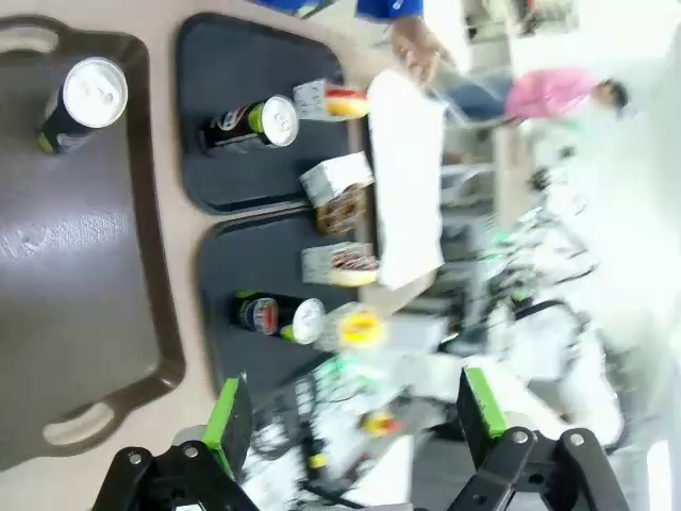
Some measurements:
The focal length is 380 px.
### Is point column 36, row 338 nearer to the point the photo was taken from than point column 140, row 192?
(A) Yes
(B) No
A

### Hey, which is nearer the camera, point column 563, row 134 or point column 114, row 250?
(A) point column 563, row 134
(B) point column 114, row 250
B

### Taking point column 61, row 365 as the reference, how far behind it is point column 634, row 349 in depth?
(A) 49 inches
(B) 187 inches
(C) 96 inches
C

